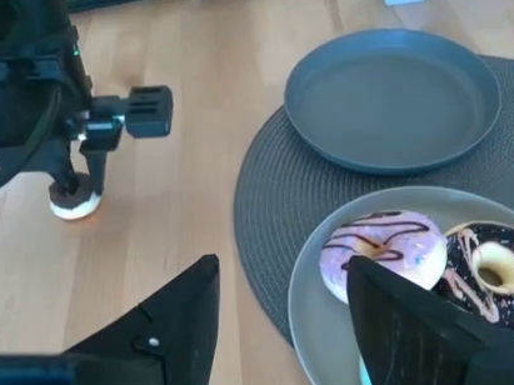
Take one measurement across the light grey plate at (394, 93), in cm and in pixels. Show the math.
True size ~ 19.5 cm
Opposite edges: (285, 101), (499, 101)
Apparent size = 499 - 285 = 214 px
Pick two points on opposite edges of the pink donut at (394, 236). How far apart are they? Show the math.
True size ~ 8.1 cm
Opposite edges: (321, 264), (445, 244)
Apparent size = sqrt((445 - 321)**2 + (264 - 244)**2) = 126 px
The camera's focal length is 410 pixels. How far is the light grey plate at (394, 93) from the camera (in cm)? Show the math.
Depth = focal length * true size / apparent size = 410 * 19.5 / 214 = 37.4 cm
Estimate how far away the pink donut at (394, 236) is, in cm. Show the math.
Depth = focal length * true size / apparent size = 410 * 8.1 / 126 = 26.4 cm
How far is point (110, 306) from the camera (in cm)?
33.3
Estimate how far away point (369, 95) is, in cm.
41.4
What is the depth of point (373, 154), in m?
0.37
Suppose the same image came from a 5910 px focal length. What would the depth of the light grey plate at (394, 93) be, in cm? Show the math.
Depth = focal length * true size / apparent size = 5910 * 19.5 / 214 = 538.5 cm
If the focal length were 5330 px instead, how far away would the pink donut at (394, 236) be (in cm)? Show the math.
Depth = focal length * true size / apparent size = 5330 * 8.1 / 126 = 342.6 cm
